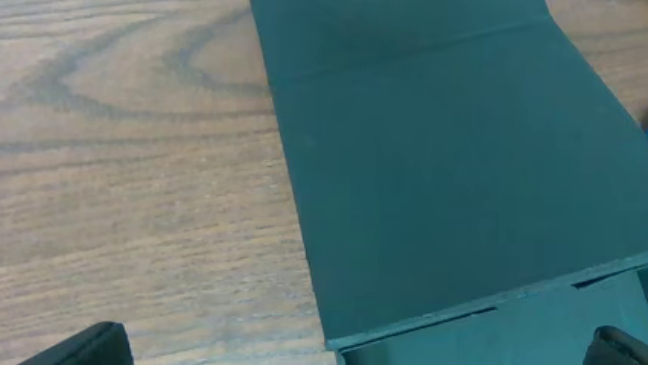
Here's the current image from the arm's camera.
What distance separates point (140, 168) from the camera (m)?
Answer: 0.322 metres
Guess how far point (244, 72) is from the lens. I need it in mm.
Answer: 333 millimetres
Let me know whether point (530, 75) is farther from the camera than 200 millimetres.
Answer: yes
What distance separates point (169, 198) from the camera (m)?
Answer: 0.318 metres
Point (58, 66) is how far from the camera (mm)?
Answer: 337 millimetres
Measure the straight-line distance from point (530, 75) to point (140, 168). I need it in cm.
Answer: 25.4 centimetres
